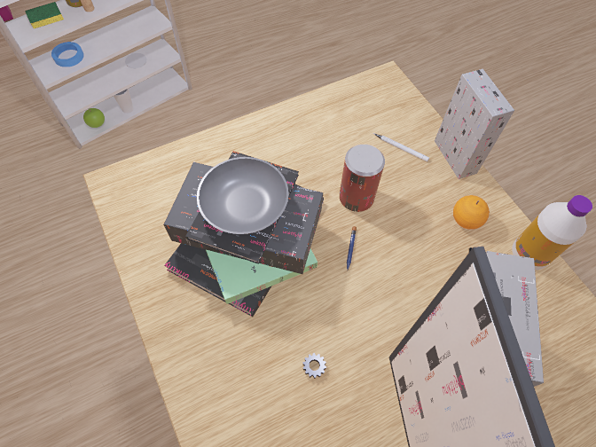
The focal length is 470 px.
(1) For this image, determine the depth of the bowl at x=242, y=195.
A: 1.492 meters B: 0.735 meters
Solution: B
(2) What's the length of the vector from the can at x=361, y=176 to the spot at x=576, y=216?
A: 0.530 meters B: 0.324 meters
Solution: B
(3) Is the pen at x=403, y=147 further away from the camera than the gear at x=309, y=370?
A: No B: Yes
Solution: B
(4) Tell me the distance between the camera and the spot at x=571, y=259.
A: 1.681 meters B: 0.839 meters C: 0.419 meters
Solution: A
(5) What's the camera depth reading for the can at x=361, y=176?
A: 0.344 meters B: 0.754 meters
Solution: B
(6) What depth would a depth sensor at the camera report for the spot at x=327, y=222?
A: 0.844 meters B: 0.216 meters C: 1.669 meters D: 0.426 meters
Solution: A
(7) The spot at x=438, y=322 and the spot at x=15, y=20: which is further from the camera?
A: the spot at x=438, y=322 B: the spot at x=15, y=20
Solution: B
(8) Let me know the depth of the spot at x=455, y=284.
A: 0.373 meters B: 0.201 meters
Solution: A
